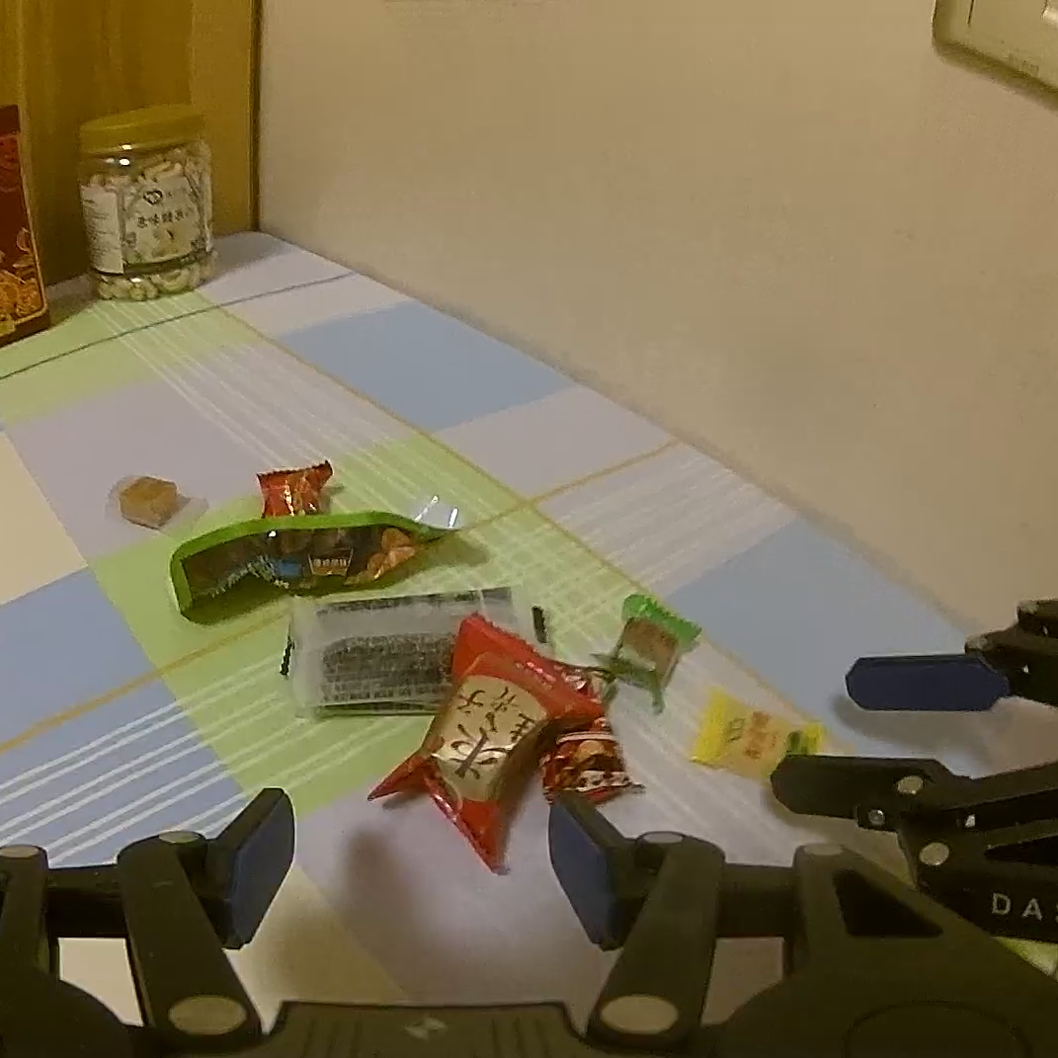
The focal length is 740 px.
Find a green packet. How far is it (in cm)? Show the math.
Location: (308, 550)
Opposite edges: (171, 572), (450, 531)
Size in the image = sqrt((450 - 171)^2 + (572 - 531)^2) = 282 px
True size: about 10.3 cm
Depth = focal length * true size / size in the image = 740 * 10.3 / 282 = 27.0 cm
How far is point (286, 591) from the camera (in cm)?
27.9
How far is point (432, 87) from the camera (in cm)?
38.7
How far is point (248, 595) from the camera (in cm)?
27.7
